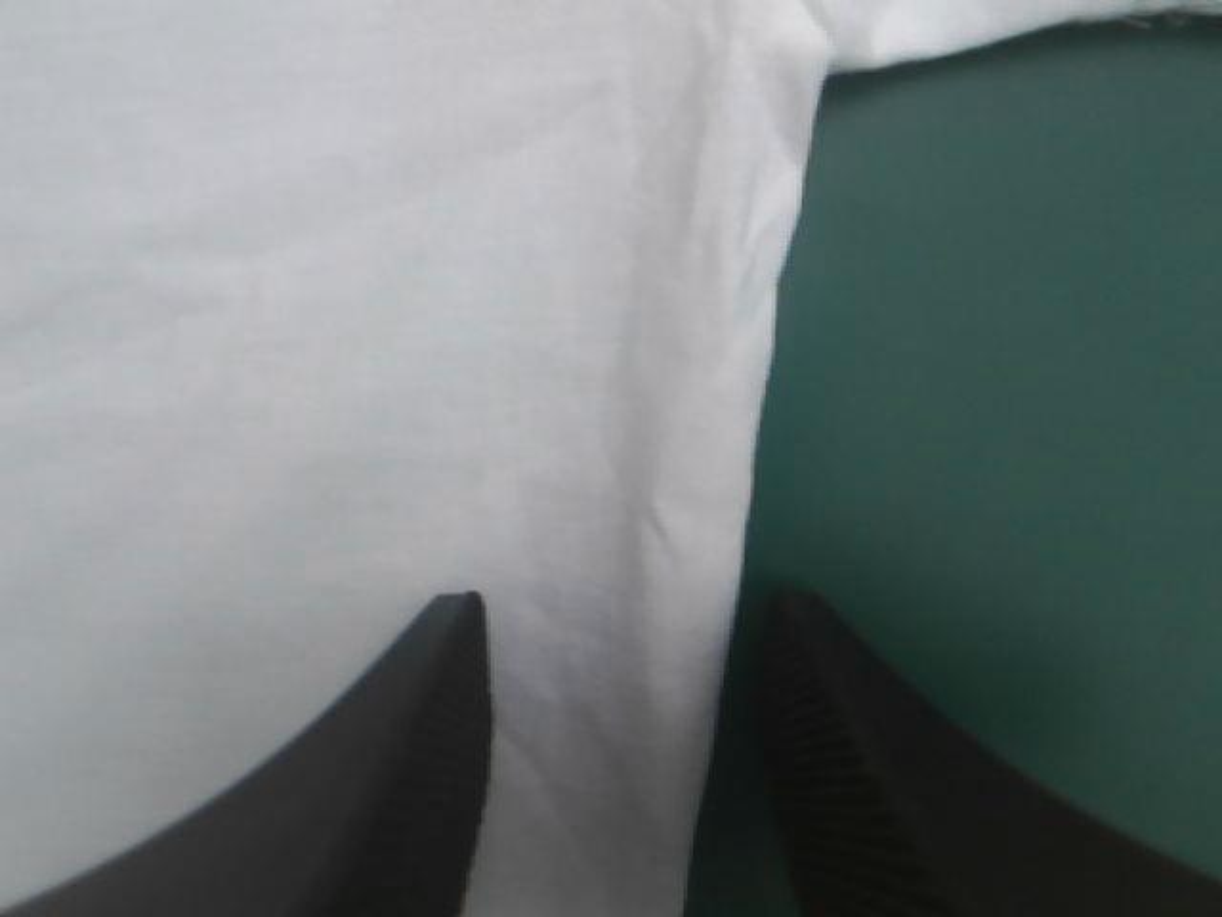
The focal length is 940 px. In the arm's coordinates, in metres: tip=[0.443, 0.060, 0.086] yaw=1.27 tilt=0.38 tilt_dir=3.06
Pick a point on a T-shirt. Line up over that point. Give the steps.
T-shirt: pixel (346, 344)
Going straight down, the gripper lands at: (622, 651)
Gap right in the picture ≈ -0.039 m
Gap up in the picture ≈ 0.040 m
Picture right, in the arm's axes = (cos(yaw), sin(yaw)) = (cos(1.27), sin(1.27)) = (0.296, 0.955)
Picture up, in the arm's axes = (-sin(yaw), cos(yaw)) = (-0.955, 0.296)
Move = gap right × picture right + gap up × picture up = -0.039 × (0.296, 0.955) + 0.040 × (-0.955, 0.296) = (-0.050, -0.025) m
Target = tip + move = (0.443, 0.060) + (-0.050, -0.025) = (0.393, 0.035) m
Length of the move = √((-0.050)² + (-0.025)²) = 0.056 m
Already lined up (within 0.02 m)? 0.056 ≥ 0.02, so no
